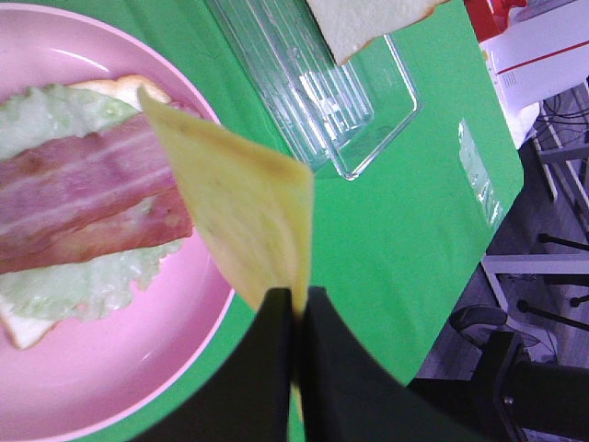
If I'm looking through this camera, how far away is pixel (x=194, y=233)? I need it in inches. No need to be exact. 11 inches
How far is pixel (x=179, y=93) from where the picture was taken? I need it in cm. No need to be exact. 28 centimetres
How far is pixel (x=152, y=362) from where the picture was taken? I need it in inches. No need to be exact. 10 inches
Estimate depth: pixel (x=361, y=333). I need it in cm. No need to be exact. 40 centimetres
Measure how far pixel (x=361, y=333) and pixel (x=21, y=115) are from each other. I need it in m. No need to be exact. 0.31 metres
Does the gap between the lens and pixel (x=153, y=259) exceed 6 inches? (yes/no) yes
